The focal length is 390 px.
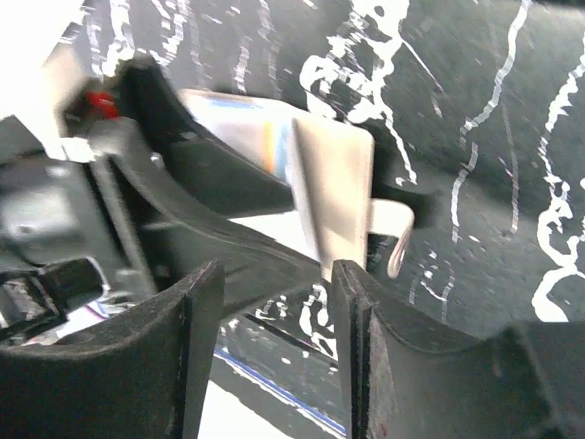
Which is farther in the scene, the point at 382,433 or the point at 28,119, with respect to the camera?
the point at 28,119

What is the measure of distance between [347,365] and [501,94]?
0.14 metres

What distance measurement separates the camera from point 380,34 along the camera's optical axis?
7.75 inches

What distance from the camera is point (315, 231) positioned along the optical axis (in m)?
0.23

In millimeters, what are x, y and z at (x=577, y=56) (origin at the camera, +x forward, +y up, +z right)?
(154, 65, 114)

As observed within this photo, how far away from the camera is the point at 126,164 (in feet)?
0.43

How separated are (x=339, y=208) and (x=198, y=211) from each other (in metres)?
0.09

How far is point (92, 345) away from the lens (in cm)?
6.7

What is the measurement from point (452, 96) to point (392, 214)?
0.232 ft

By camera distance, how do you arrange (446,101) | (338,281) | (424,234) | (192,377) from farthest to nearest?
(424,234)
(446,101)
(338,281)
(192,377)

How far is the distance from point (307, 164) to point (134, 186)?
0.11 meters

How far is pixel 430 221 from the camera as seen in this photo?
0.22 meters

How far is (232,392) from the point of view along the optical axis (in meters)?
0.42

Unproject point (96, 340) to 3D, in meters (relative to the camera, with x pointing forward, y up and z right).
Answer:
(0.070, -0.022, -0.035)

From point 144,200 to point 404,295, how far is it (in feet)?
0.55

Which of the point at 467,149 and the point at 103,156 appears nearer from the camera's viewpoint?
the point at 103,156

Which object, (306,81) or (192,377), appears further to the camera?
(306,81)

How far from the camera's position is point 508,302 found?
0.676 feet

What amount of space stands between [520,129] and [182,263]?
16.2 centimetres

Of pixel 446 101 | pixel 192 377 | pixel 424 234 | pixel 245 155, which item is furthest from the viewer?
pixel 245 155

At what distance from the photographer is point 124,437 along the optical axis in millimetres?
64

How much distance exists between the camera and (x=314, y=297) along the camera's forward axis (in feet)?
0.96

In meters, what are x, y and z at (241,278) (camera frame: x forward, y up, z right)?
(0.183, -0.027, -0.024)
